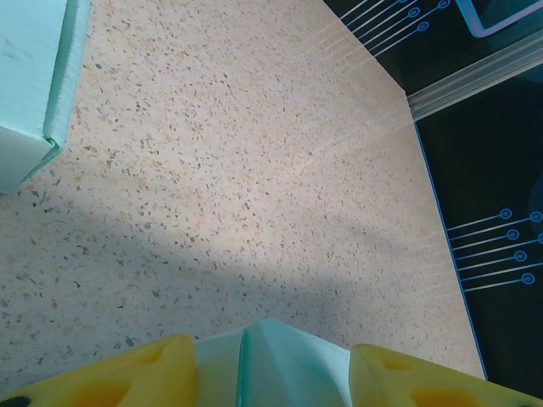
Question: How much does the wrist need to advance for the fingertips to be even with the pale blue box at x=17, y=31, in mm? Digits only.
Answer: 78

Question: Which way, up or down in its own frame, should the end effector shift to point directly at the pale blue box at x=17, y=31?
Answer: up

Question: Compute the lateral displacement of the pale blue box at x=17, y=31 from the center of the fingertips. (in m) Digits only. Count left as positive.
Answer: +0.088

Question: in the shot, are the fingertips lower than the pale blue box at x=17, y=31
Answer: yes

